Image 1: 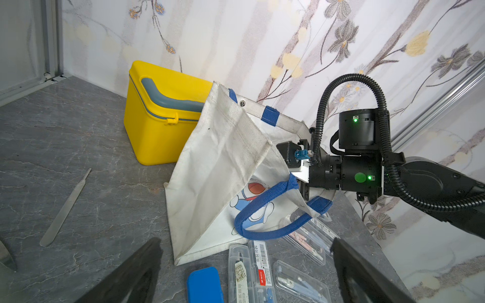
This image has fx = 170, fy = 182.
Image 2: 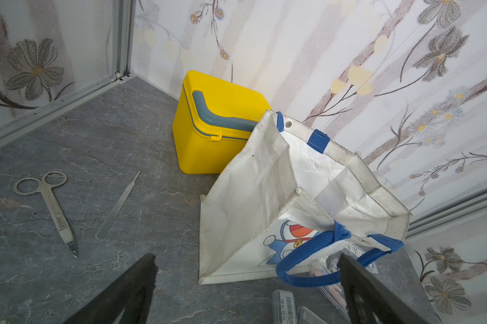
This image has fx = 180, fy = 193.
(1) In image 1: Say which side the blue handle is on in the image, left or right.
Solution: Right
